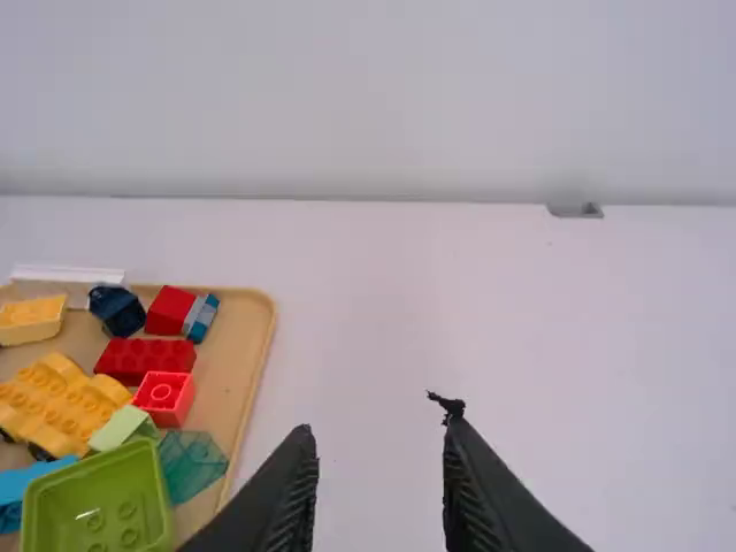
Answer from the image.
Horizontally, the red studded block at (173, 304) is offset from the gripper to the left.
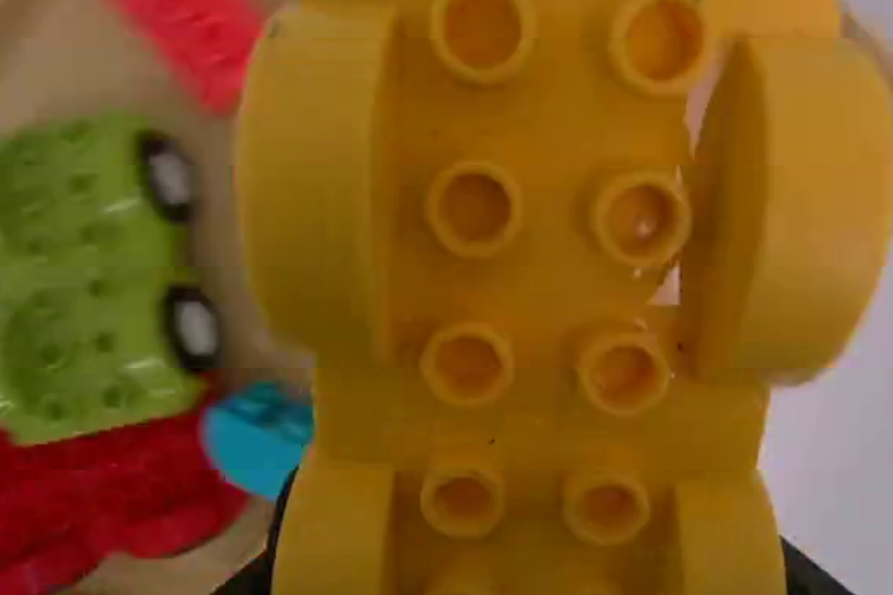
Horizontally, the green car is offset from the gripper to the left.
